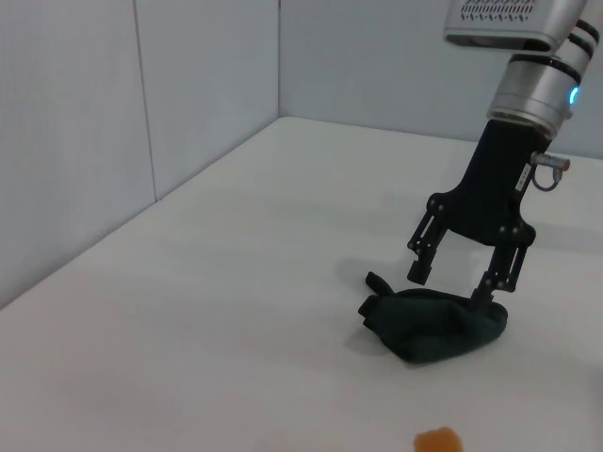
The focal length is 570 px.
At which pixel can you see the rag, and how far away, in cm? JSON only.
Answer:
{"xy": [430, 325], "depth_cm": 48.6}

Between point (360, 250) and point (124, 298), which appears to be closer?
point (124, 298)

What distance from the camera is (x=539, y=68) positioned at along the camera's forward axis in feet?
1.431

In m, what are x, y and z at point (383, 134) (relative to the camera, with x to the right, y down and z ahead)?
(0.152, -0.163, 0.989)

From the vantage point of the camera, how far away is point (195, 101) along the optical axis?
2.534ft

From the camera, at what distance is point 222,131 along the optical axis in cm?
86.1

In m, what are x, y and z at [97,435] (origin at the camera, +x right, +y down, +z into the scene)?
(-0.138, 0.145, 0.405)

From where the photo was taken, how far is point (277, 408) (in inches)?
17.04

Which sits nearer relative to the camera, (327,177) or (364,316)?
(364,316)

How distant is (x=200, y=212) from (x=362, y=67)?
0.421m

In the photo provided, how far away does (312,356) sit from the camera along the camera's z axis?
1.593 ft

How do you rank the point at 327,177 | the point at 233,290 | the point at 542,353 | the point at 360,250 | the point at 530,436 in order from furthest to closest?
the point at 327,177 → the point at 360,250 → the point at 233,290 → the point at 542,353 → the point at 530,436

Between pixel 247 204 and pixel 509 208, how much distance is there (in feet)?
1.185

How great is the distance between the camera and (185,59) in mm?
731

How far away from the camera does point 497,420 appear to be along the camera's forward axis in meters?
0.431

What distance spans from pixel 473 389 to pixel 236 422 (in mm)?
188

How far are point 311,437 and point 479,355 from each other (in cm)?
17.3

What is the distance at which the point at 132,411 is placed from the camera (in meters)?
0.426
